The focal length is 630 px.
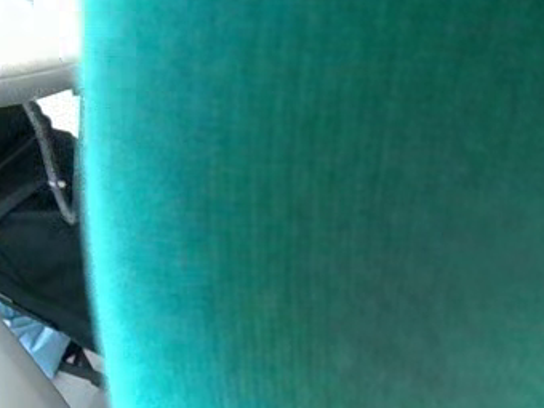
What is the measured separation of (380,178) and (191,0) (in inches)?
0.78

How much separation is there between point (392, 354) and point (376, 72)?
0.023 metres

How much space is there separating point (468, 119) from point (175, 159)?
0.078ft

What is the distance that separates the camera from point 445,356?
0.173ft

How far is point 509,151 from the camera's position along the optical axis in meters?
0.051

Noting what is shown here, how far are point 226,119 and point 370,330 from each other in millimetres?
21

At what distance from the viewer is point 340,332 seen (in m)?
0.051

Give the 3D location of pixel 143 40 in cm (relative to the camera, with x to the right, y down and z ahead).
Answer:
(-1.0, -1.2, 5.0)

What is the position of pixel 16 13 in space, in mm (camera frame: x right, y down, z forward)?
(-134, -100, 358)

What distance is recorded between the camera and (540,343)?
5.3cm

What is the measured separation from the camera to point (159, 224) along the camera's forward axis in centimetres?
5.3

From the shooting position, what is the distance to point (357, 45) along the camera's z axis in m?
0.050

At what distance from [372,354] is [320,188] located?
15 mm

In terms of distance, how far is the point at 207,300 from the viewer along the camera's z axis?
5.2cm

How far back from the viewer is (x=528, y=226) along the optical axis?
0.051m

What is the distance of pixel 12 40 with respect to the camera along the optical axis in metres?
0.351

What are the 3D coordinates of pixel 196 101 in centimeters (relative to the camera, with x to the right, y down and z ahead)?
(-0.6, -0.8, 5.1)
